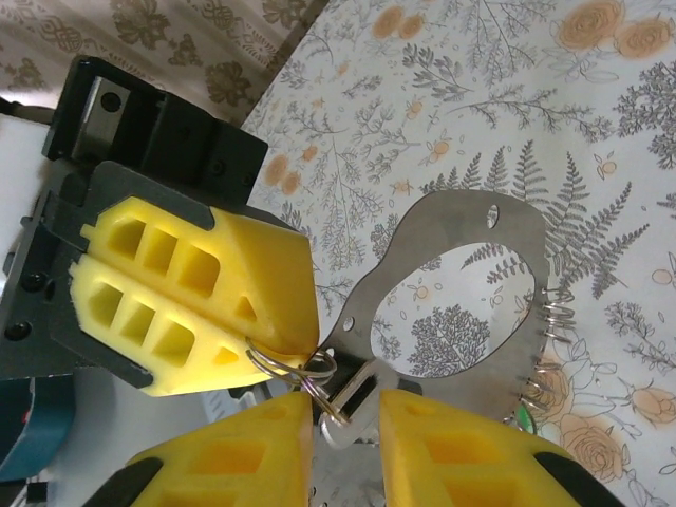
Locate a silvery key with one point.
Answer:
[364, 408]

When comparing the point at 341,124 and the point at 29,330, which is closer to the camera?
the point at 29,330

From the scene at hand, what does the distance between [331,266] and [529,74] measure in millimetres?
223

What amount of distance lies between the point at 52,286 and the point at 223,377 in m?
0.068

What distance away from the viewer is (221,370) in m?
0.098

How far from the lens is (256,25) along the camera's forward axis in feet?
1.941

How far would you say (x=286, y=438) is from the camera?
2.72 inches

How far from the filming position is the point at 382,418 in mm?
81

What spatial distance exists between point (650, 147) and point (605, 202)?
0.128 feet

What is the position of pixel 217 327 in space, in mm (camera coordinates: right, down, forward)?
(-29, 18, 97)

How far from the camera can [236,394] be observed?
0.396m

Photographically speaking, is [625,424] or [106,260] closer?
[106,260]

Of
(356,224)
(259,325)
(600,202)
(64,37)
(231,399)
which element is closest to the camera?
(259,325)

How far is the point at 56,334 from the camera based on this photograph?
11.4cm

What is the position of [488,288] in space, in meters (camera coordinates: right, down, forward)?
(0.099, 0.024, 0.276)

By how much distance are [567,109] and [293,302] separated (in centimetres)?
26.7

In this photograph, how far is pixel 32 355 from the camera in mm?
126

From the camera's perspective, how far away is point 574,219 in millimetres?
254

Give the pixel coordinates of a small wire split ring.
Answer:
(276, 364)

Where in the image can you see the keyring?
(322, 370)
